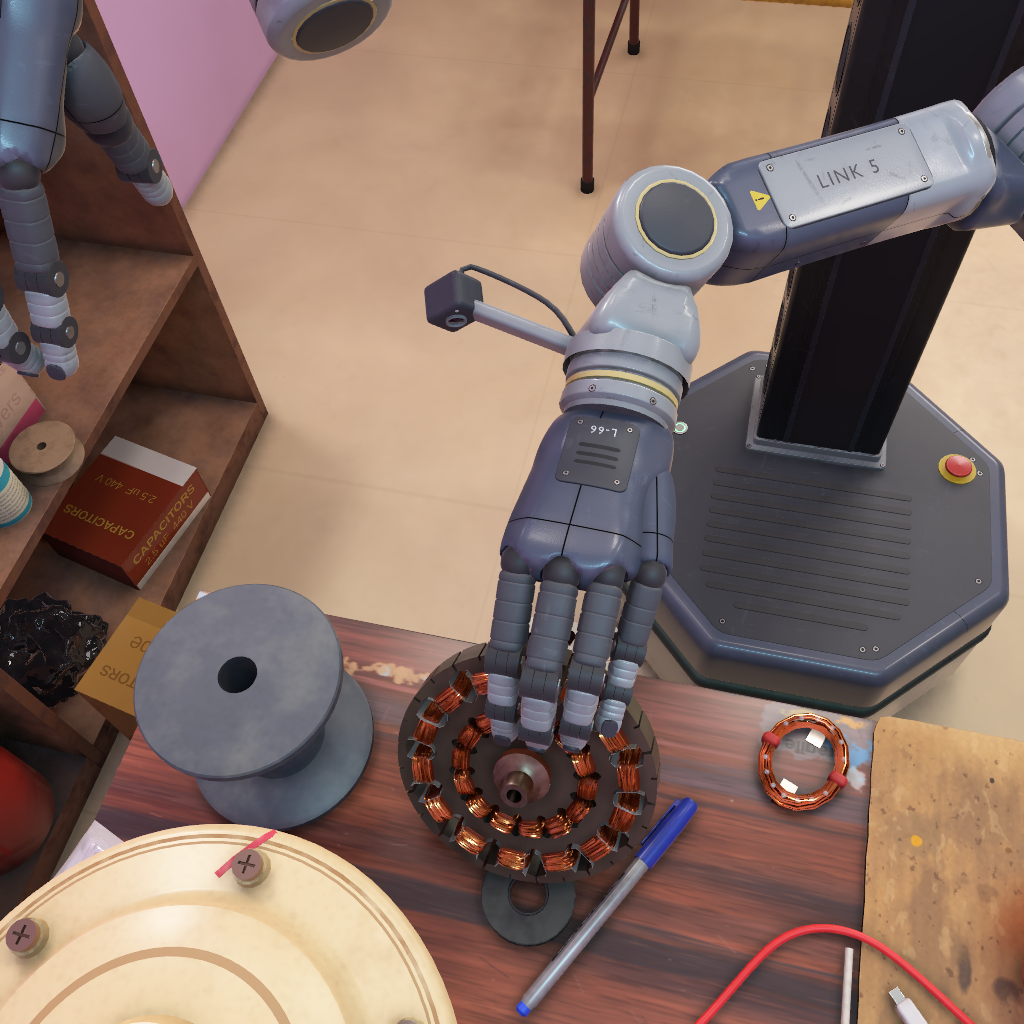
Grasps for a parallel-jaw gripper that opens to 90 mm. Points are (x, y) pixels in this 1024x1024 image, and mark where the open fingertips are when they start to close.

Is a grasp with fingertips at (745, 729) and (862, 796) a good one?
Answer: Yes

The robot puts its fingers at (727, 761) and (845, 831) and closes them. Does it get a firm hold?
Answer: No

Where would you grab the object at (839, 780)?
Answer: [[745, 727], [861, 798]]

